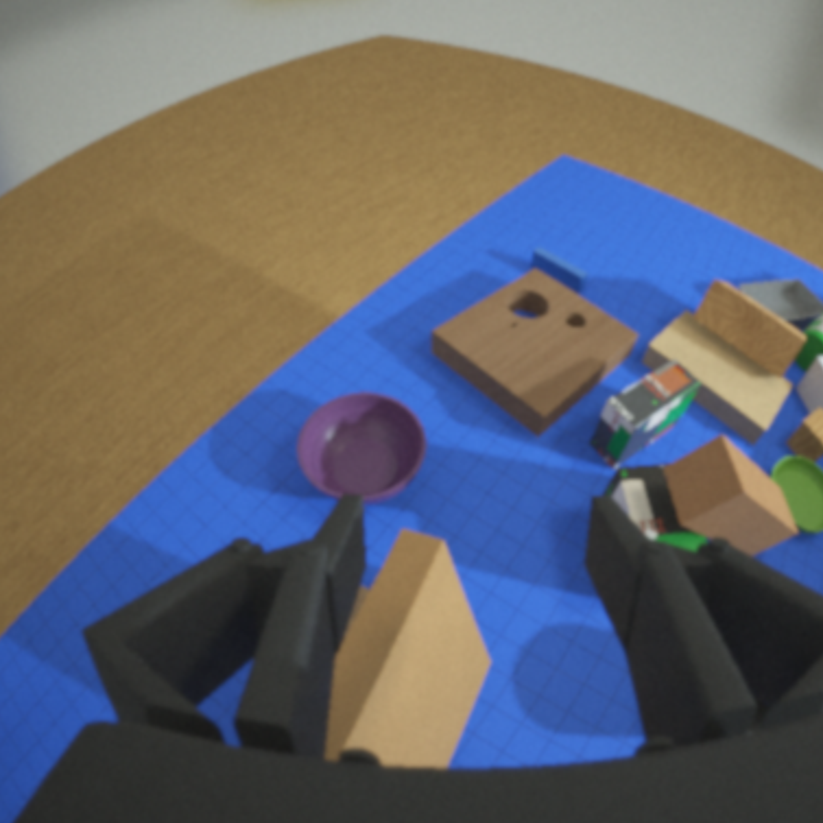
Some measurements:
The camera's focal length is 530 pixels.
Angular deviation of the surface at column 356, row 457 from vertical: 90°
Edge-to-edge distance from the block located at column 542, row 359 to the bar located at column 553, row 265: 31 mm
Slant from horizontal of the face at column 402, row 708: 77°
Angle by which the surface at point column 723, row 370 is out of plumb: 90°
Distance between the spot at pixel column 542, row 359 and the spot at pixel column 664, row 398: 114 mm
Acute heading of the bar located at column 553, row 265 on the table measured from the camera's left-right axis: 45°
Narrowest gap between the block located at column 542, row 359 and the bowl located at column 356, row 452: 77 mm
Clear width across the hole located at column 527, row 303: 43 mm
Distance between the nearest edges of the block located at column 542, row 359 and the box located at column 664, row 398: 34 mm
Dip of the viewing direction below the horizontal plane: 52°
